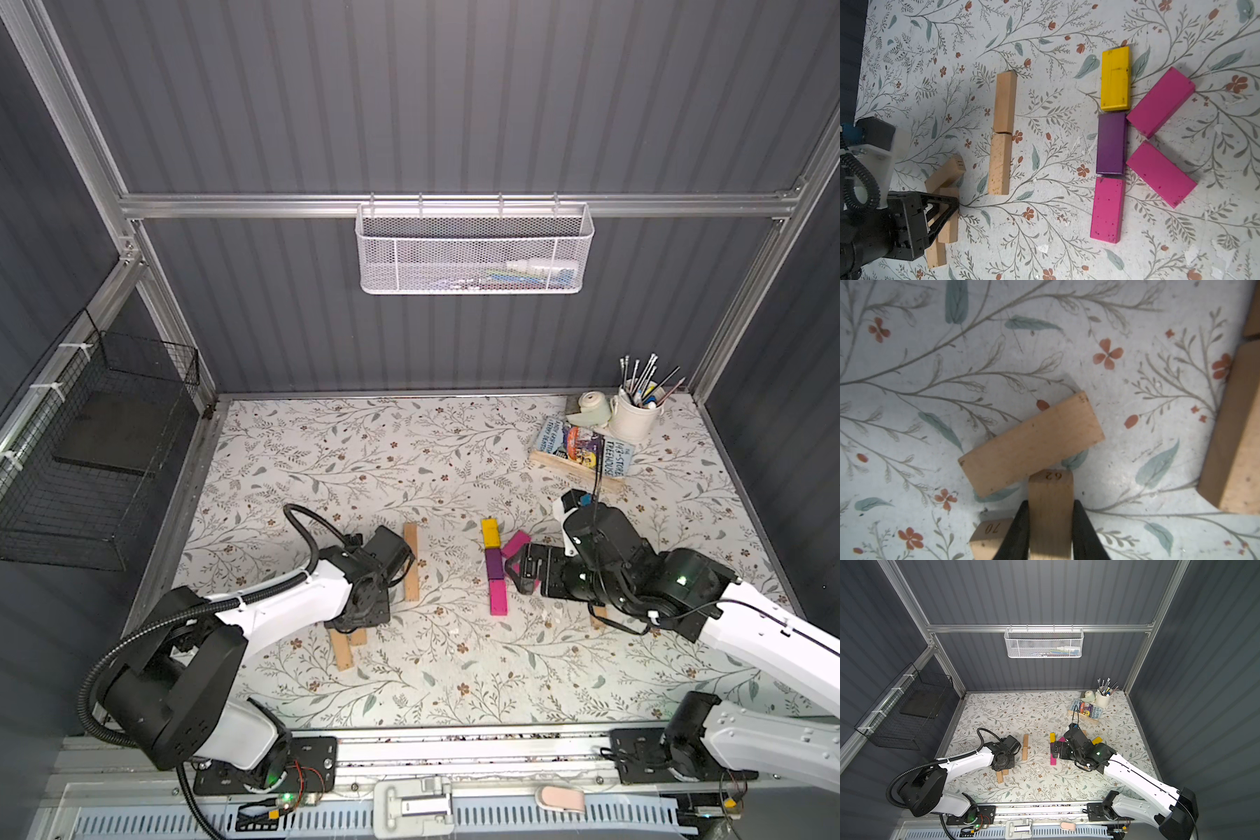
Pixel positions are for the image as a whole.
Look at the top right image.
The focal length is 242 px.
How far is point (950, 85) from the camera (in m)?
0.40
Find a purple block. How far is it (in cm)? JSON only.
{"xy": [1111, 144], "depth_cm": 25.0}
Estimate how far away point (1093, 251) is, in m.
0.26
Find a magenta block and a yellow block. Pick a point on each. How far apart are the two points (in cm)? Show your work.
Magenta block: at (1106, 210), depth: about 24.7 cm
Yellow block: at (1115, 78), depth: about 25.3 cm
Gap across the image: about 12.7 cm
Depth gap = 25.3 - 24.7 = 0.6 cm
Straight-line distance = sqrt(gap across the image^2 + depth gap^2) = sqrt(12.7^2 + 0.6^2) = 12.7 cm
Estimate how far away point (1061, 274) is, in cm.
28.0
